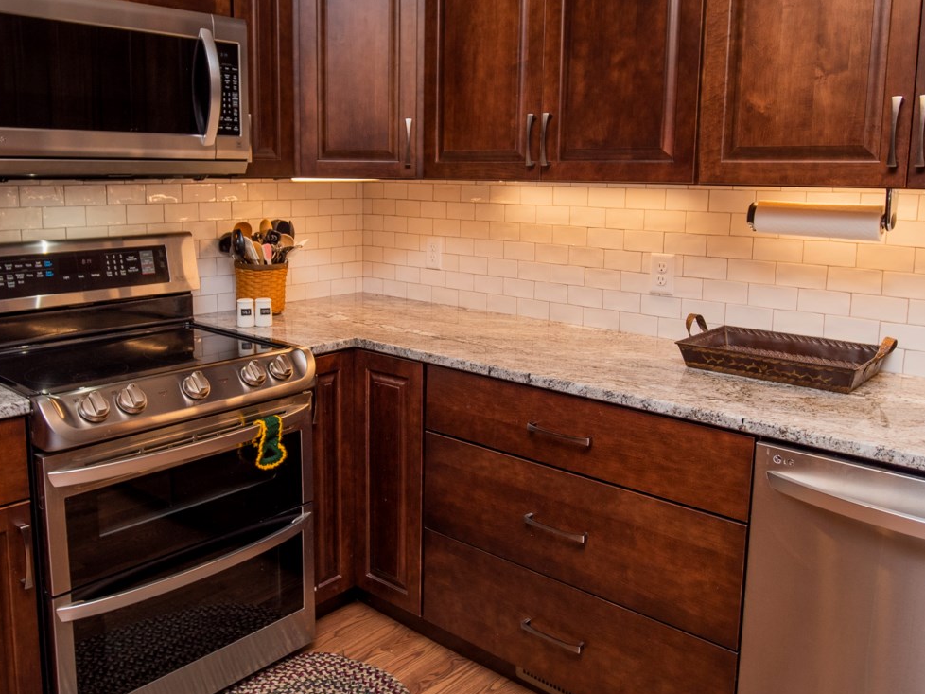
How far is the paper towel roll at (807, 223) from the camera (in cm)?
207.4
